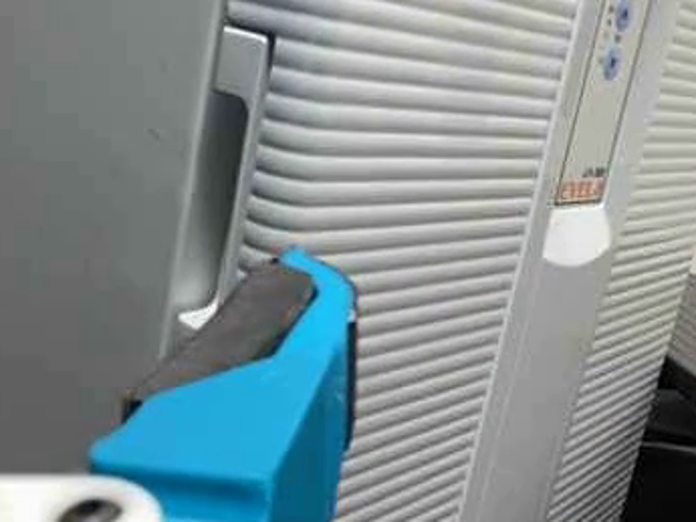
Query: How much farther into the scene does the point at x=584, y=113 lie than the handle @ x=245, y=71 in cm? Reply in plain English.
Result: The camera's distance to the point at x=584, y=113 is greater than its distance to the handle @ x=245, y=71 by 8.9 cm.
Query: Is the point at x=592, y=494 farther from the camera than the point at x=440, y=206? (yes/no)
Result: Yes
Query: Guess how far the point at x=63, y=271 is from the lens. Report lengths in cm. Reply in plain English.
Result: The z-distance from the camera to the point at x=63, y=271 is 29.9 cm.
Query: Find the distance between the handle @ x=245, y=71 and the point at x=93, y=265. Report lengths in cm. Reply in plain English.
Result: The actual distance between the handle @ x=245, y=71 and the point at x=93, y=265 is close to 9.1 cm.
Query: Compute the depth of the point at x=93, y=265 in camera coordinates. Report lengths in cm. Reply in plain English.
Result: The point at x=93, y=265 appears at a camera distance of 28.6 cm.
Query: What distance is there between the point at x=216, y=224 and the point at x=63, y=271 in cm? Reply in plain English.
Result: A straight line from the point at x=216, y=224 to the point at x=63, y=271 would be 7.3 cm long.
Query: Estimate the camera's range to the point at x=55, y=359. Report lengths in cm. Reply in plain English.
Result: From where the picture was taken, the point at x=55, y=359 is about 30.5 cm away.
